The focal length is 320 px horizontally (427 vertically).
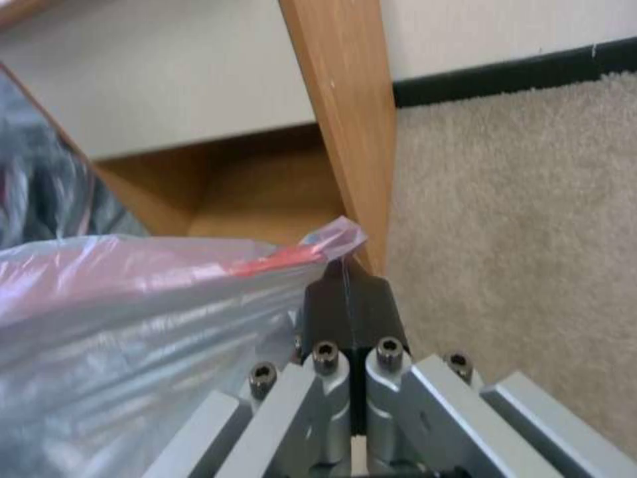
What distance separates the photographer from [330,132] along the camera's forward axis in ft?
1.133

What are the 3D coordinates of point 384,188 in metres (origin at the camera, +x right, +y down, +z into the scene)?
(0.118, -0.072, 0.590)

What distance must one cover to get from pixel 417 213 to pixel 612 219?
0.958 feet

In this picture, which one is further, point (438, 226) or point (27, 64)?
point (438, 226)

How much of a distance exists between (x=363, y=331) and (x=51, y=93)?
0.499 meters

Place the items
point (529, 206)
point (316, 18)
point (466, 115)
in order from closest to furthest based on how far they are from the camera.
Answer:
1. point (316, 18)
2. point (529, 206)
3. point (466, 115)

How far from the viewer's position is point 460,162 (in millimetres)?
631

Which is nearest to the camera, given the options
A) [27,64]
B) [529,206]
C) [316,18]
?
[316,18]

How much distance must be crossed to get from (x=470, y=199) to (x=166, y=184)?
1.848 feet

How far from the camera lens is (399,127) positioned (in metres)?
0.720

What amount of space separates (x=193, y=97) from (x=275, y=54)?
12.1cm

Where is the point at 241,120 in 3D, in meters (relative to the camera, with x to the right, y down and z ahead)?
(-0.093, -0.108, 0.388)

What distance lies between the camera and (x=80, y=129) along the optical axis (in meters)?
0.452

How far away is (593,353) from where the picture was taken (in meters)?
0.425

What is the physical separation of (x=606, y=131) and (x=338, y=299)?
68.4 cm

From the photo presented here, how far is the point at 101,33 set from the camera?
1.113 ft

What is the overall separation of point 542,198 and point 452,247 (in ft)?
0.533

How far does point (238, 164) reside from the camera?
722 millimetres

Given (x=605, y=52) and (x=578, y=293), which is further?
(x=605, y=52)

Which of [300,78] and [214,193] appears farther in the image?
[214,193]

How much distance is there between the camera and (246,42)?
12.45 inches

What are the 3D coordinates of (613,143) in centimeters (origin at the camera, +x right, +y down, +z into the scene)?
(50.2, -12.4, 54.8)

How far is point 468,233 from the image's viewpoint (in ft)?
1.829
